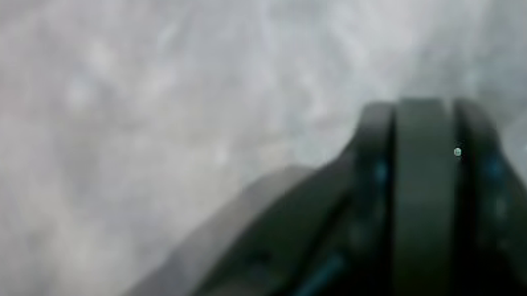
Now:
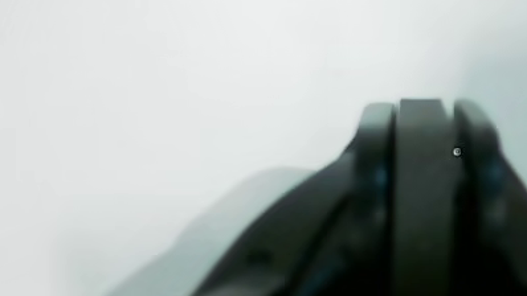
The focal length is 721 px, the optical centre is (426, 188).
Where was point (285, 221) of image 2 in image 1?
on the gripper
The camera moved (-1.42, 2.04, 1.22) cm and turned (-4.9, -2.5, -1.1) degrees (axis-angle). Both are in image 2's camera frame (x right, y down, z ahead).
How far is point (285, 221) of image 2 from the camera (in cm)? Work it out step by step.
Match in image 1: it moves with the camera, so can't triangulate
Depth ≈ 9.4 cm
